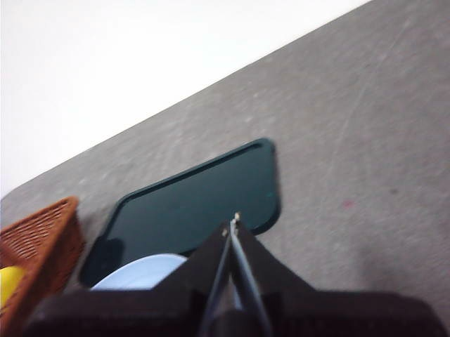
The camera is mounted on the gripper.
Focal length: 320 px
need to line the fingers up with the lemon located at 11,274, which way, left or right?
Left
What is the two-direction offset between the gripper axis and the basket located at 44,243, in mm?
220 mm left; 149 mm down
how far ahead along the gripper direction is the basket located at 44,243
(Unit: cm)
~21.5 cm
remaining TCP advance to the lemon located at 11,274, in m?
~0.206 m
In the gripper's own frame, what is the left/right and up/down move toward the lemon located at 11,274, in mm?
265 mm left; 186 mm down
